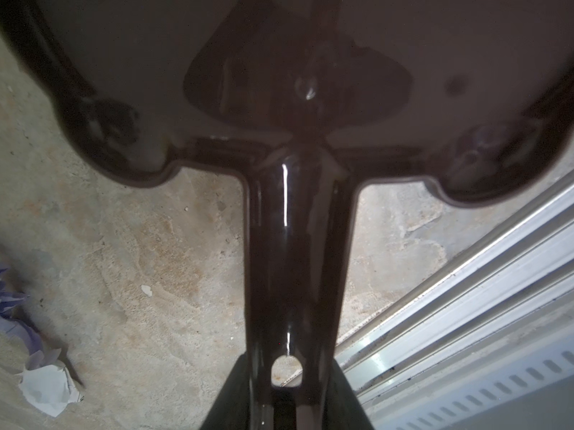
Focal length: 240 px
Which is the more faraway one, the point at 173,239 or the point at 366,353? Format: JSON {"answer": "point at 366,353"}
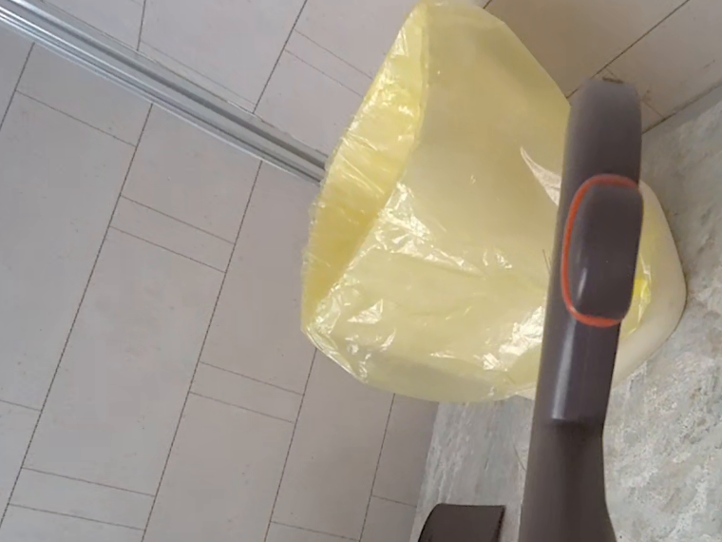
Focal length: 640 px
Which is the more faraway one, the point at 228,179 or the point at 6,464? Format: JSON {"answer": "point at 228,179"}
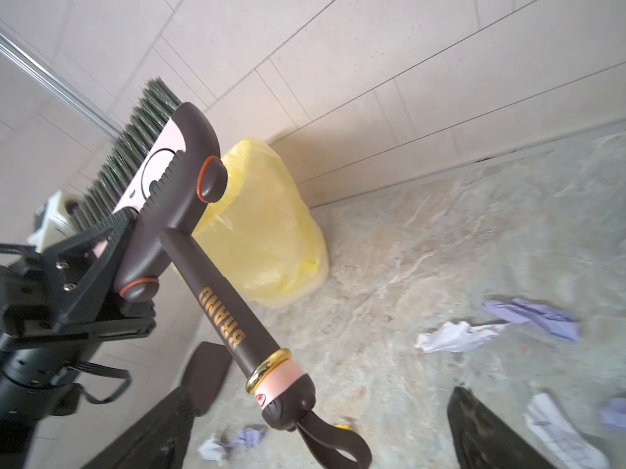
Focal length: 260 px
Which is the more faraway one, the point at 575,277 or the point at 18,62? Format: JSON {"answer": "point at 18,62"}
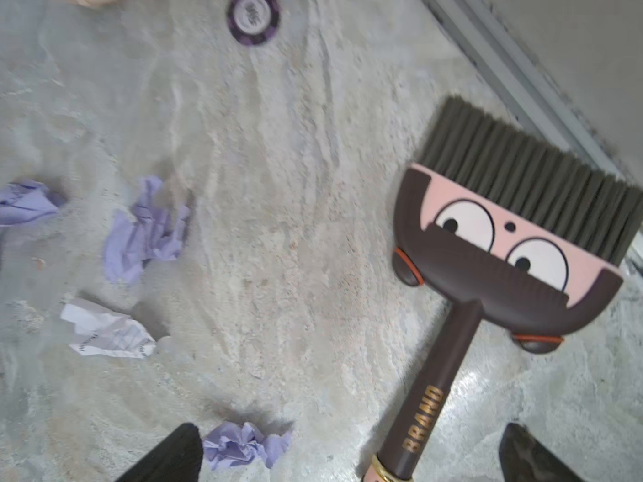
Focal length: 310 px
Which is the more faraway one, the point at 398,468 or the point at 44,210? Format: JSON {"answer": "point at 44,210"}
